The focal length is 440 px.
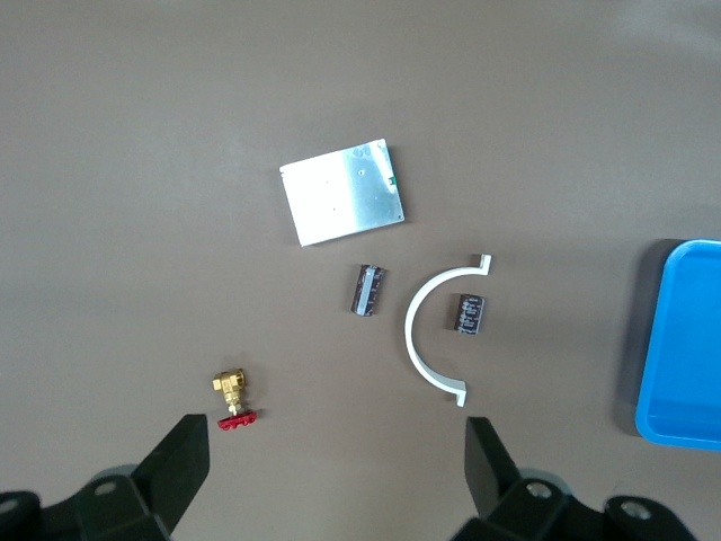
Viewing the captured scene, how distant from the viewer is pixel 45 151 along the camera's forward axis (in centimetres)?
57.3

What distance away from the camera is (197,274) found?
58.6cm

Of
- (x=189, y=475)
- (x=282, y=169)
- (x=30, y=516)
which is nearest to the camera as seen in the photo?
(x=30, y=516)

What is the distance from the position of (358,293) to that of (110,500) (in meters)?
0.457

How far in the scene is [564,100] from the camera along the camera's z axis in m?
0.529

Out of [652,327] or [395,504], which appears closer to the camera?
[652,327]

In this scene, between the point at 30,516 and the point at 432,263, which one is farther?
the point at 432,263

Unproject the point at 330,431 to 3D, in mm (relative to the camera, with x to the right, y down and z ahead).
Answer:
(-47, 217, 608)

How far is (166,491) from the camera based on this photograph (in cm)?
12.0

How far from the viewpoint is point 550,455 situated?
59.5 cm

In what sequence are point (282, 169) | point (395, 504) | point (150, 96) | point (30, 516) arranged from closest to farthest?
point (30, 516) < point (282, 169) < point (150, 96) < point (395, 504)

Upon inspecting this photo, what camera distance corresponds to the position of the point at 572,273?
557 millimetres

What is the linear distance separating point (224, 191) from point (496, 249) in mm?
359

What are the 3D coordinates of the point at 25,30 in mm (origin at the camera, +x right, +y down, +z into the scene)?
(-430, -310, 552)

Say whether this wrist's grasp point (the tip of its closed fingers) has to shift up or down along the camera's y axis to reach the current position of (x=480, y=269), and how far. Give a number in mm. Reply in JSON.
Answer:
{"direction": "up", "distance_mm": 69}

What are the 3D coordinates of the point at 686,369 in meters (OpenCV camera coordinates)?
(0.421, 0.122, 0.564)

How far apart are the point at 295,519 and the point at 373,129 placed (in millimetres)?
556

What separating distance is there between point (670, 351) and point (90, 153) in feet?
2.629

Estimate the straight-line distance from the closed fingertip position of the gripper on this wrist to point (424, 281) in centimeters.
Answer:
42.0

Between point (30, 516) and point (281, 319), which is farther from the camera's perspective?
point (281, 319)

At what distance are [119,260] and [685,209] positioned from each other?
0.735 metres

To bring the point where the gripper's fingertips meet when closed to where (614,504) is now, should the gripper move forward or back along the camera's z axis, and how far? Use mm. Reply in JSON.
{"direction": "back", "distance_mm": 65}

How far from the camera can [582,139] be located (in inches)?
21.02

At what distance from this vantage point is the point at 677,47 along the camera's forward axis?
51.4 cm

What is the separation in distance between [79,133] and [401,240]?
17.50 inches

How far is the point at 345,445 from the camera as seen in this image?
2.002 feet

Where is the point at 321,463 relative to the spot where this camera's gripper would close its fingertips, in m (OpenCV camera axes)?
(-0.050, 0.205, 0.452)
